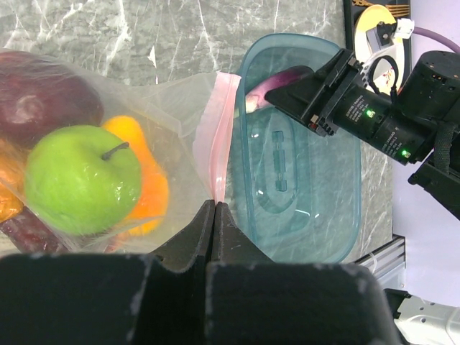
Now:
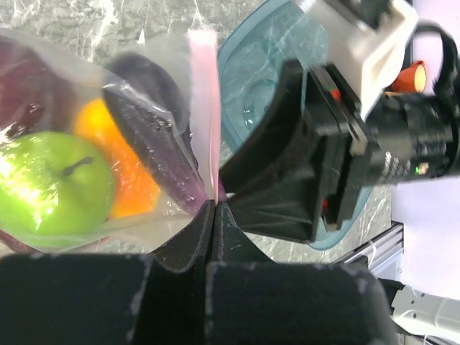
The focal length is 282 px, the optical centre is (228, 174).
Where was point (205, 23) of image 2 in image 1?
[211, 41]
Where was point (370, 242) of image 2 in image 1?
[371, 254]
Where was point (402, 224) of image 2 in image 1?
[403, 238]
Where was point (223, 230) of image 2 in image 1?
on the gripper
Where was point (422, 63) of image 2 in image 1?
hidden
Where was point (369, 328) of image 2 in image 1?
on the gripper
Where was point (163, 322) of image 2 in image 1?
on the gripper
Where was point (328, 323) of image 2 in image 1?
on the gripper
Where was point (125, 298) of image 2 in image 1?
on the gripper
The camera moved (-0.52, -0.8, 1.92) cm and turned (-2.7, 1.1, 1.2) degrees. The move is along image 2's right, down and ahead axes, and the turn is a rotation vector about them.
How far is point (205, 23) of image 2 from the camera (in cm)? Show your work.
Match in image 1: (211, 41)
Lens distortion: small
With the camera's turn undone = (211, 41) rotated by (2.7, -1.1, -1.2) degrees = (202, 25)
Parallax in x = 202 − 205 = -3 px, too small to triangulate
Estimated depth ≈ 37.3 cm
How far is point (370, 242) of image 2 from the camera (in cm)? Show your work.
Match in image 1: (371, 254)
Lens distortion: small
With the camera's turn undone = (371, 254) rotated by (2.7, -1.1, -1.2) degrees = (364, 236)
Parallax in x = 364 − 370 = -6 px, too small to triangulate
Estimated depth ≈ 68.3 cm
